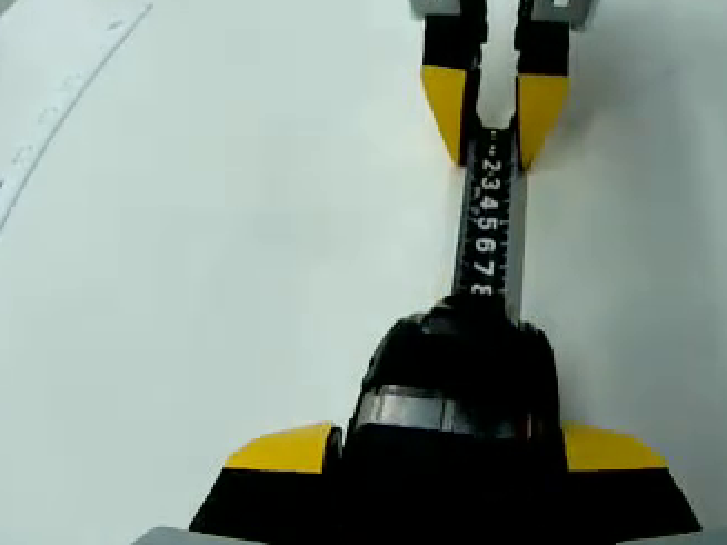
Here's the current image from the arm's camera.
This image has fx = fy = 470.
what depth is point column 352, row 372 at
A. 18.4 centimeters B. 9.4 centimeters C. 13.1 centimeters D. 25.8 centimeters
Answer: A.
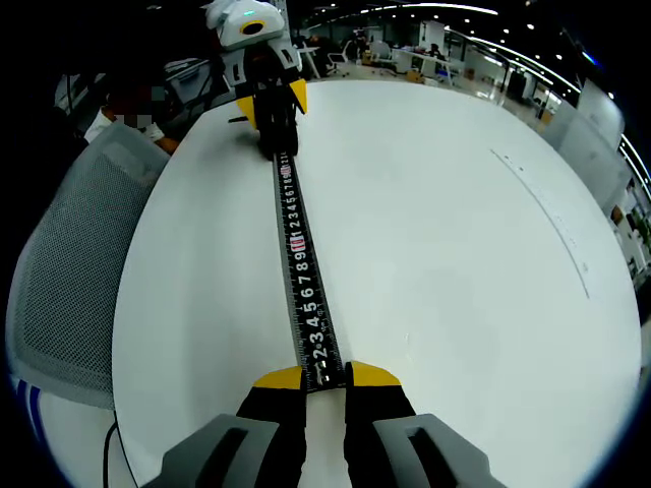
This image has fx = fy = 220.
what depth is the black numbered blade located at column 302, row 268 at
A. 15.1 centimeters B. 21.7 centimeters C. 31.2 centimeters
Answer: A.
